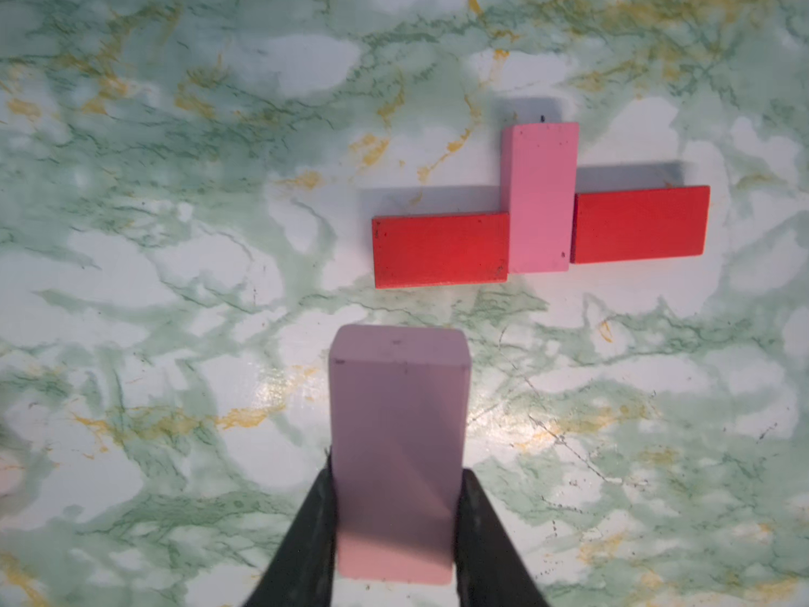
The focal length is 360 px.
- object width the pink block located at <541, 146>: 3 centimeters
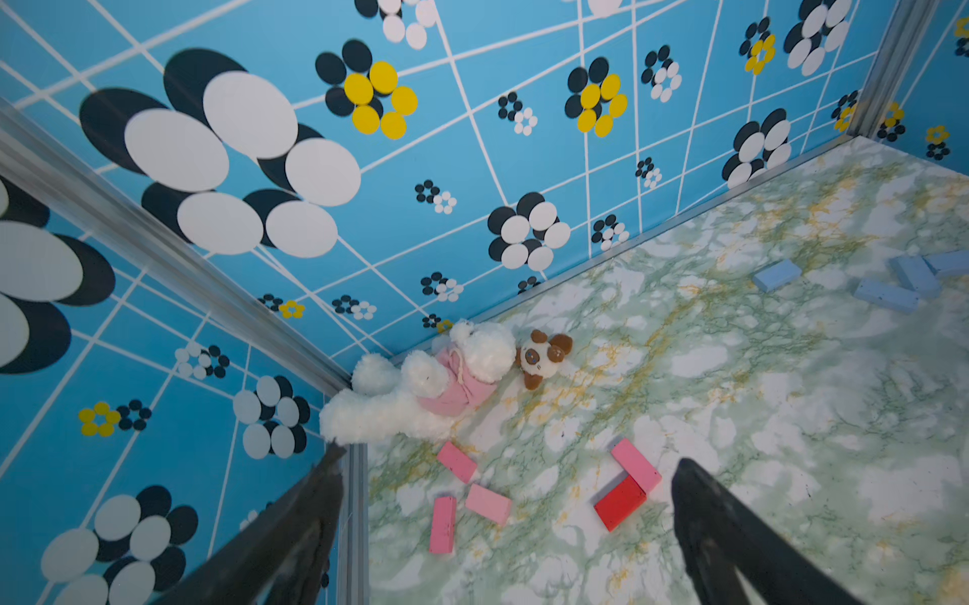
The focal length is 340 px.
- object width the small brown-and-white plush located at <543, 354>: 7 centimeters
